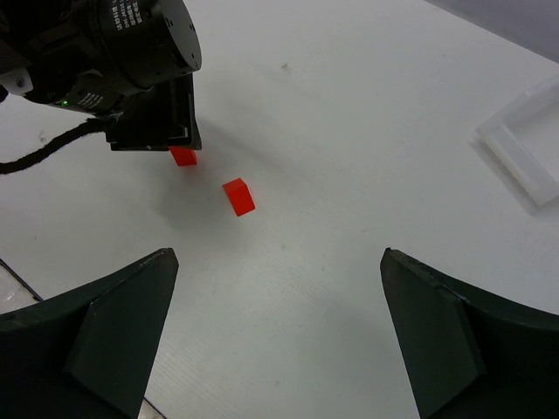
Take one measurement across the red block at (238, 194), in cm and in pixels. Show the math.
Actual span ≈ 4.4 cm
Opposite edges: (232, 180), (247, 212)
Span in the image = √((247 − 232)² + (212 − 180)²) = 35 px
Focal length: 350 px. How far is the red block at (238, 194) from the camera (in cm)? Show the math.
Distance = focal length × actual span / span in the image = 350 × 4.4 / 35 = 44.0 cm
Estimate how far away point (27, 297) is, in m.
0.389
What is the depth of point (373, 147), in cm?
45.9
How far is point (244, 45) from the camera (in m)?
0.527
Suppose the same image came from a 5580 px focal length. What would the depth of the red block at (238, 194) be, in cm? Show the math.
Distance = focal length × actual span / span in the image = 5580 × 4.4 / 35 = 701.5 cm
